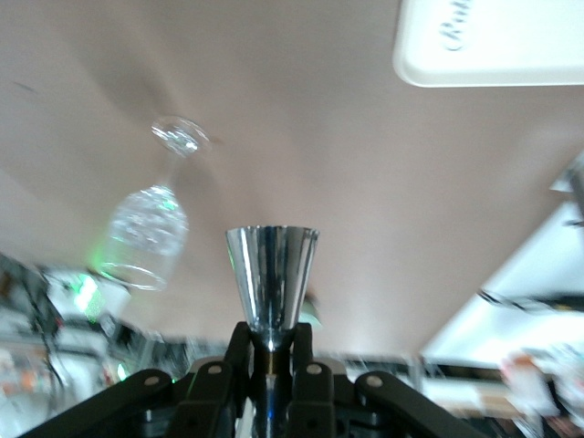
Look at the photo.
[request] I'd like to know the distance between the small shiny metal conical cup at <271, 285> and the point at <537, 99>. Measure in centimeters. Answer in a sentence.
[reply] The vector from the small shiny metal conical cup at <271, 285> to the point at <537, 99> has a length of 36.3 centimetres.
[request] What is the direct line distance between the point at <449, 55> and the point at <147, 33>? Measure in centimeters. Answer in a sentence.
[reply] The real-world distance between the point at <449, 55> and the point at <147, 33> is approximately 28.4 centimetres.
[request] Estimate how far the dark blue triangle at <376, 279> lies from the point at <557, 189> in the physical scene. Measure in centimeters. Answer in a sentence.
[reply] I can't spot any dark blue triangle.
[request] The point at <417, 413> and the point at <25, 193>: distance? Measure in centimeters. Answer in a sentence.
[reply] From the point at <417, 413> to the point at <25, 193> it is 73.7 centimetres.
